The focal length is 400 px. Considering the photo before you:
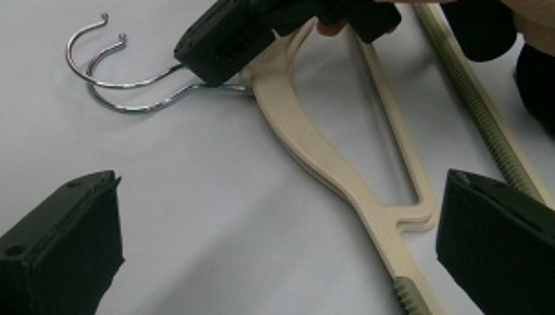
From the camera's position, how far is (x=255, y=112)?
190 mm

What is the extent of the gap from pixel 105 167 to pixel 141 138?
2.1 cm

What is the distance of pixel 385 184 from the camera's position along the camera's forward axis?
18.0cm

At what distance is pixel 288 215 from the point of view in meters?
0.160

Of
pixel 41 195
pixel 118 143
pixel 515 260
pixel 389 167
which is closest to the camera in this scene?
pixel 515 260

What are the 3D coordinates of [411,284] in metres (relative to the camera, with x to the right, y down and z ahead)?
(0.048, 0.047, 0.149)

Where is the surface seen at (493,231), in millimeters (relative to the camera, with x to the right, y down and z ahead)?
(42, 15, 82)

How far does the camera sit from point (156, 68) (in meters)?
0.193

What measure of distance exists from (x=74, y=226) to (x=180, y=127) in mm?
109

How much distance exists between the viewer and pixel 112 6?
21.5cm

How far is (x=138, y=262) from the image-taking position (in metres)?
0.136

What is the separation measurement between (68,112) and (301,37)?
12.9 cm

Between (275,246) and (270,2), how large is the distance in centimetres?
9.5

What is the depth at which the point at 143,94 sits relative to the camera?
0.597 ft

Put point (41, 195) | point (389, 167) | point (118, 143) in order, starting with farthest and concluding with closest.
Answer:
1. point (389, 167)
2. point (118, 143)
3. point (41, 195)

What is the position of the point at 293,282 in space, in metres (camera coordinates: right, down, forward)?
(0.006, 0.046, 0.144)

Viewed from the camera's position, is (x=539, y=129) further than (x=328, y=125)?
Yes

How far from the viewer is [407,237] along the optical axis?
0.166 m

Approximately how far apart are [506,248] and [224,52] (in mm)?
128

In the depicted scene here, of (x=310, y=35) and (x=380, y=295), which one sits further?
(x=310, y=35)

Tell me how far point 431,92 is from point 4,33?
0.730ft

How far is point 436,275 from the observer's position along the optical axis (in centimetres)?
15.9

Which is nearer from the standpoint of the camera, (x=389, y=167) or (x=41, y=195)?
(x=41, y=195)
